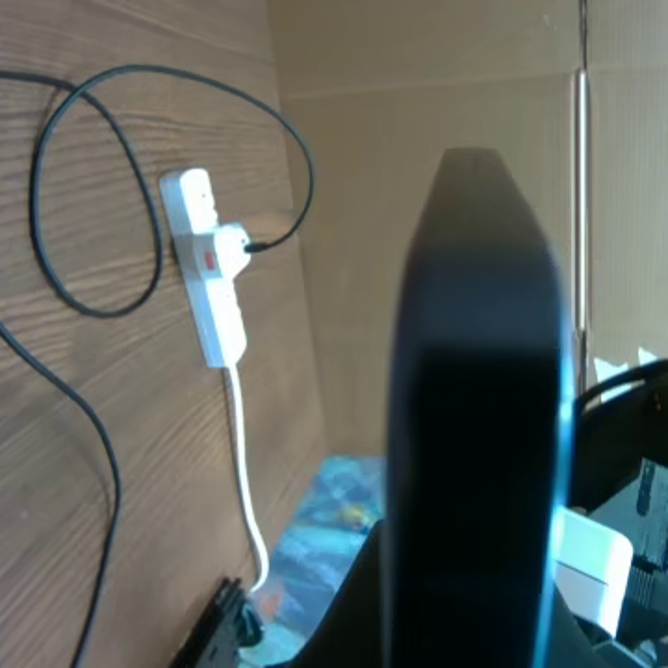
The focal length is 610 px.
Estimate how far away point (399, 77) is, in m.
0.875
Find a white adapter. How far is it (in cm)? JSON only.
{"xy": [210, 242], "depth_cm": 58.0}
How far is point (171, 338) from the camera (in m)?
0.586
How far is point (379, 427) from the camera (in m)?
1.056
